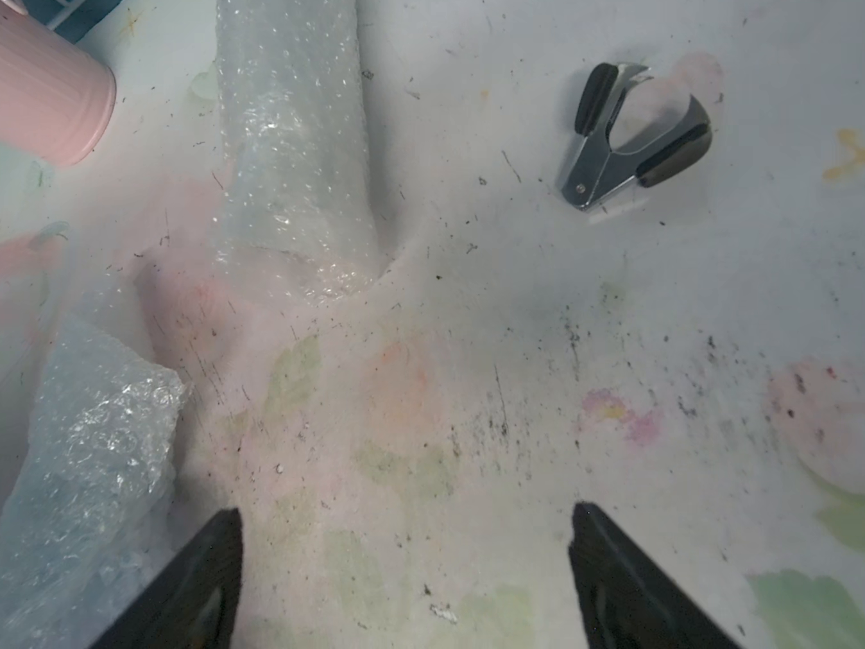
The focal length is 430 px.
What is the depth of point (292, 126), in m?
0.19
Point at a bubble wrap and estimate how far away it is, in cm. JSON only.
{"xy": [297, 217], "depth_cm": 18.6}
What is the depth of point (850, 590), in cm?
13.5
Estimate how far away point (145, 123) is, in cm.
34.5
